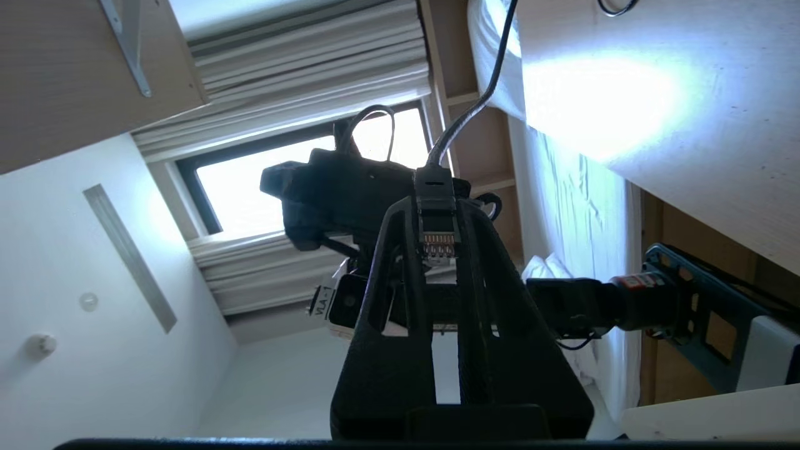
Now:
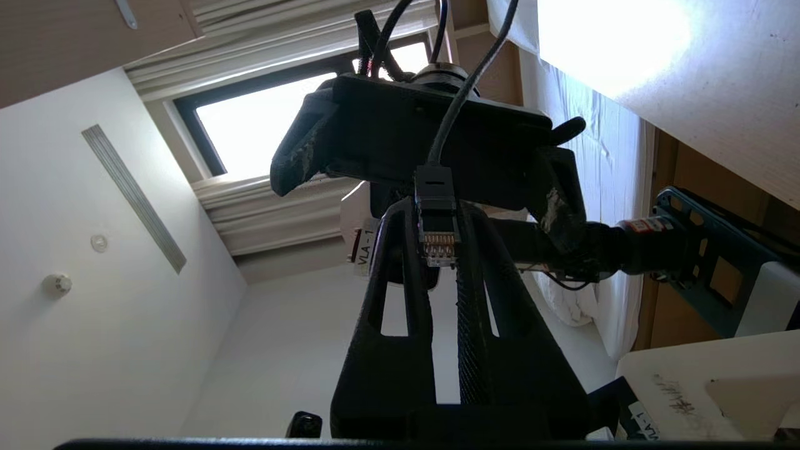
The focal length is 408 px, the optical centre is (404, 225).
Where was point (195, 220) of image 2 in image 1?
[189, 279]
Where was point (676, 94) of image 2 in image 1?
[655, 156]
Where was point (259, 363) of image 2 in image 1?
[246, 430]
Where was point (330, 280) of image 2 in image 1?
[323, 340]
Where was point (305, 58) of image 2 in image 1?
[304, 123]
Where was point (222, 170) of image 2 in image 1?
[219, 228]
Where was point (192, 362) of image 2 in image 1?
[175, 430]
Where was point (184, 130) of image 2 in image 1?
[183, 190]
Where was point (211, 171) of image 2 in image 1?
[207, 229]
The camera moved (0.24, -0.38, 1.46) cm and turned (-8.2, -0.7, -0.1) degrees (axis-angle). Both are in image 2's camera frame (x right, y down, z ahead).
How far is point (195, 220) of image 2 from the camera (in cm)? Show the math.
Match in image 1: (189, 279)
Lens distortion: small
Without the rotation = (189, 279) rotated by (8.2, 0.7, 0.1) degrees = (197, 220)
Disparity in x = 197 − 195 = 2 px, too small to triangulate
Estimated depth ≈ 277.9 cm
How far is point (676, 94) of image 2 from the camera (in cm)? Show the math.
Match in image 1: (655, 156)
Lens distortion: small
Without the rotation = (655, 156) rotated by (8.2, 0.7, 0.1) degrees = (671, 94)
Disparity in x = 671 − 676 = -5 px, too small to triangulate
Estimated depth ≈ 55.7 cm
